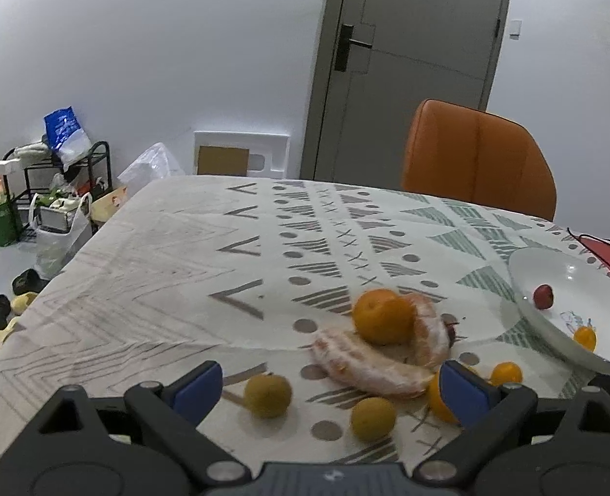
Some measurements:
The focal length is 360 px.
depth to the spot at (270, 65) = 58.7 in.
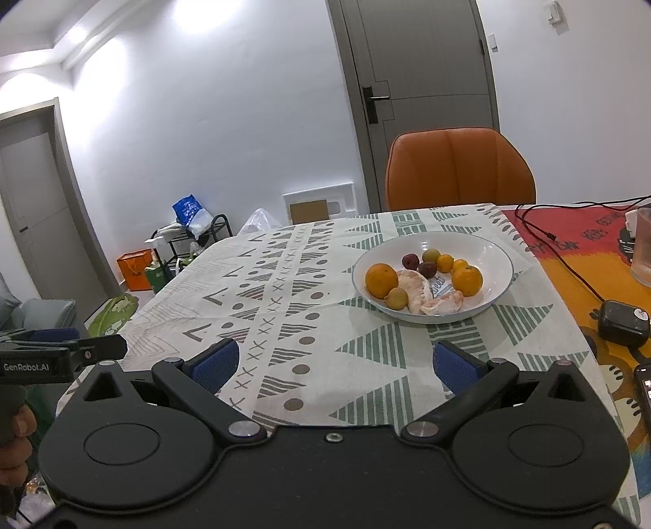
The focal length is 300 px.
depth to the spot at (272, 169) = 72.3 in.
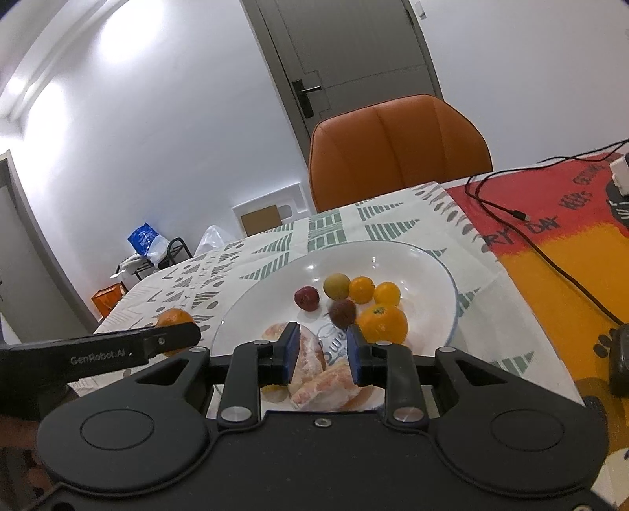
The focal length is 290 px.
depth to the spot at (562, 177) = 13.8 in.
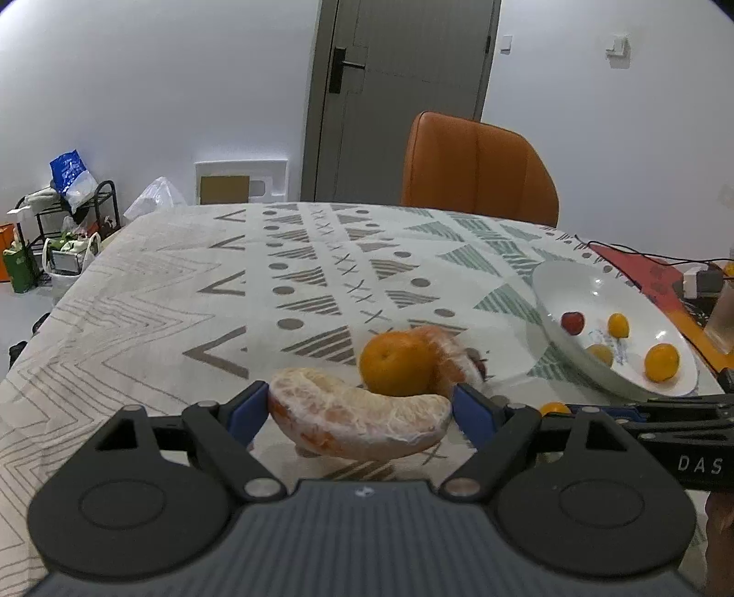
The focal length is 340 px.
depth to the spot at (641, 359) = 10.0 in.
